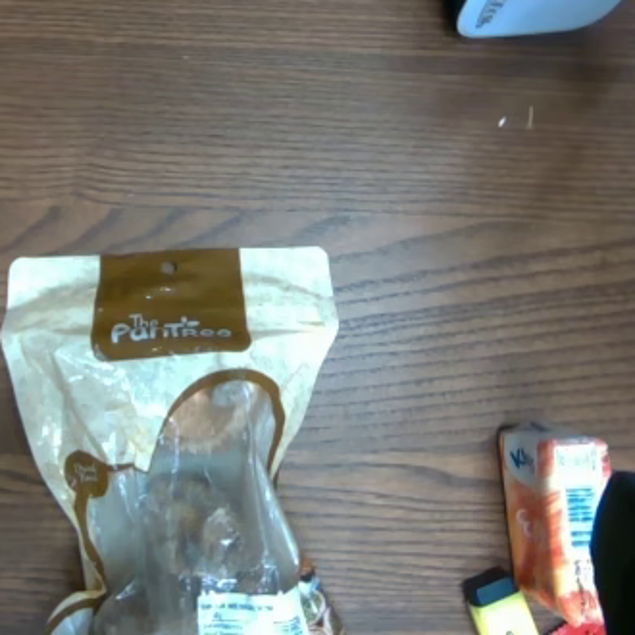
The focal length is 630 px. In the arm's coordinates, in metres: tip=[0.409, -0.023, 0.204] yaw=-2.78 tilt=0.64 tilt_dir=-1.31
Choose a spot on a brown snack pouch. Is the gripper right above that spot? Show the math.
Brown snack pouch: at (164, 345)
Spot straight below the gripper: (193, 439)
Offset right in the image ≈ -0.014 m
Offset up in the image ≈ 0.040 m
Image right, in the arm's axes = (cos(yaw), sin(yaw)) = (cos(-2.78), sin(-2.78)) = (-0.935, -0.354)
Image up, in the arm's axes = (-sin(yaw), cos(yaw)) = (0.354, -0.935)
Move = offset right * image right + offset up * image up = -0.014 * (-0.935, -0.354) + 0.040 * (0.354, -0.935) = (0.027, -0.032) m
New position = tip + move = (0.409, -0.023) + (0.027, -0.032) = (0.436, -0.055) m
Length of the move = sqrt(0.027^2 + (-0.032)^2) = 0.042 m
Lined up (within 0.02 m)? 0.042 >= 0.02, so no
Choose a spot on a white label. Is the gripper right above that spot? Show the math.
White label: at (254, 607)
Spot straight below the gripper: (193, 439)
Offset right in the image ≈ 0.027 m
Offset up in the image ≈ -0.069 m
Image right, in the arm's axes = (cos(yaw), sin(yaw)) = (cos(-2.78), sin(-2.78)) = (-0.935, -0.354)
Image up, in the arm's axes = (-sin(yaw), cos(yaw)) = (0.354, -0.935)
Move = offset right * image right + offset up * image up = 0.027 * (-0.935, -0.354) + (-0.069) * (0.354, -0.935) = (-0.050, 0.055) m
New position = tip + move = (0.409, -0.023) + (-0.050, 0.055) = (0.359, 0.032) m
Length of the move = sqrt((-0.050)^2 + 0.055^2) = 0.074 m
Lined up (within 0.02 m)? 0.074 >= 0.02, so no
